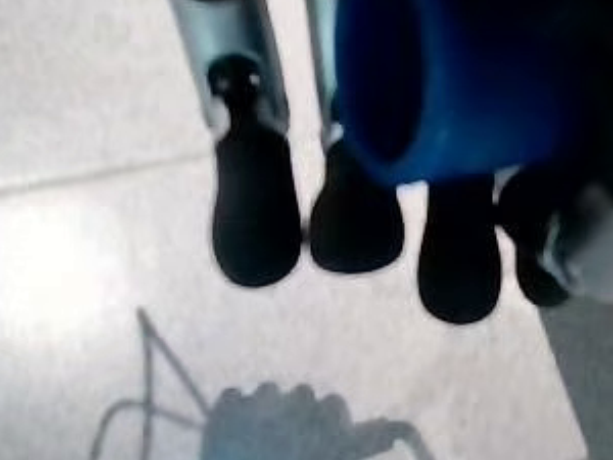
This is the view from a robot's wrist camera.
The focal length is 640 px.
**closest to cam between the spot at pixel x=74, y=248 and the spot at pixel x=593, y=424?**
The spot at pixel x=74, y=248

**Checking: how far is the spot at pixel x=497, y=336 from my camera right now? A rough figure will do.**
Around 509 mm

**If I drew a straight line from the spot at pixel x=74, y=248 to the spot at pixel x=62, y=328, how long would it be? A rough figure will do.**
Around 50 mm

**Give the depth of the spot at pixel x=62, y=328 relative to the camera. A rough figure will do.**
Around 406 mm

